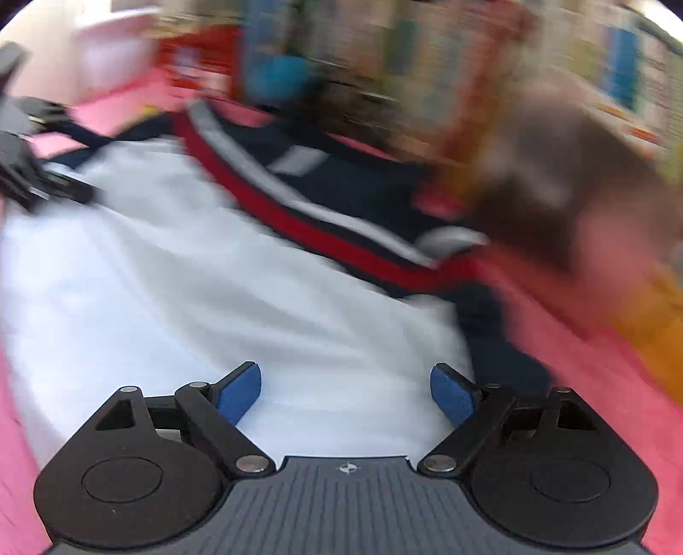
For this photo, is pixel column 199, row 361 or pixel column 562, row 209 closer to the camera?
Pixel column 199, row 361

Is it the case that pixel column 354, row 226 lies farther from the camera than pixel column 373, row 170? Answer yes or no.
No

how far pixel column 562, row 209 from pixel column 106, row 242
14.0 inches

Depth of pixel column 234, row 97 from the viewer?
16.3 inches

